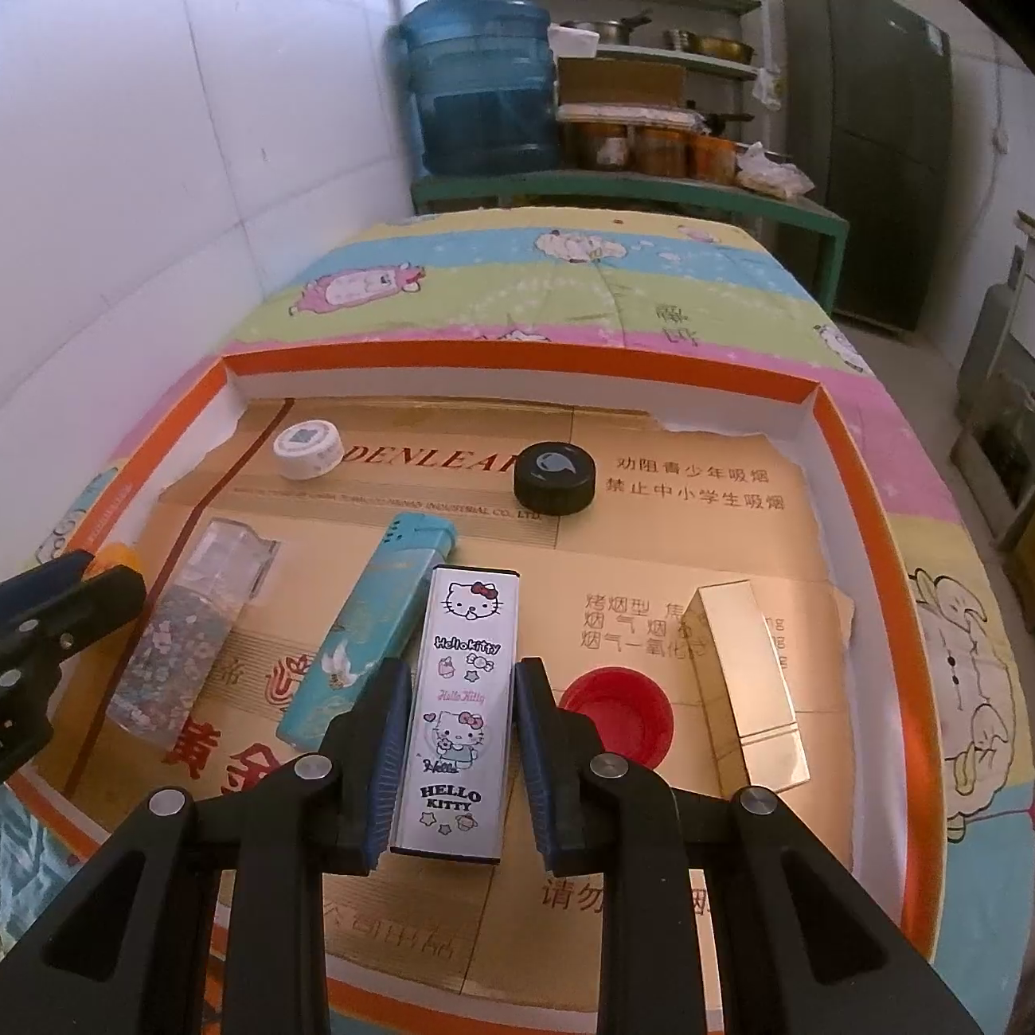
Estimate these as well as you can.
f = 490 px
Prompt: Suppose the image were accidentally flipped horizontally. Would the teal lighter then show up to the left or right of the black cap near <552, 472>?
Response: right

Prompt: If the red cap near <631, 713> tows the teal lighter behind it, which way is the pair heading in the image, left or right?
Response: right

